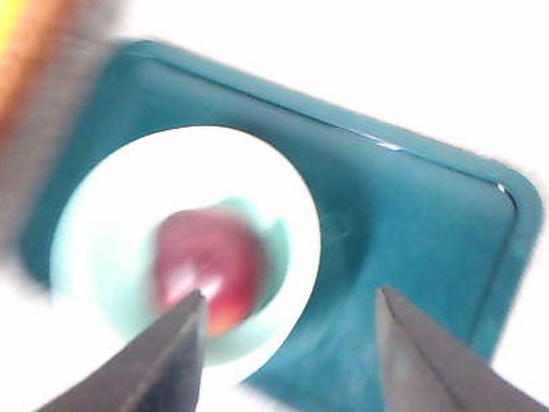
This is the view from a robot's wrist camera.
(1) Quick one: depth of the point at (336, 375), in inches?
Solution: 12.1
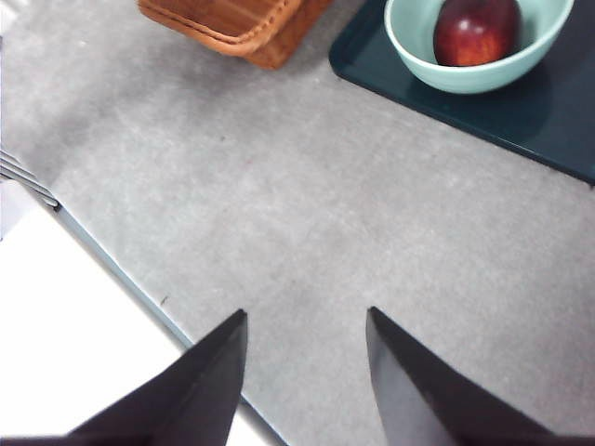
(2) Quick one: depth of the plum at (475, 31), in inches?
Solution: 11.1
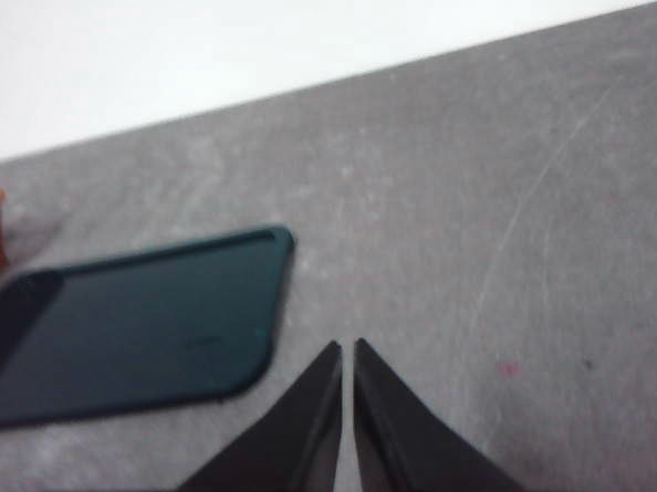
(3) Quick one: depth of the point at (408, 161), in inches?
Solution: 17.7
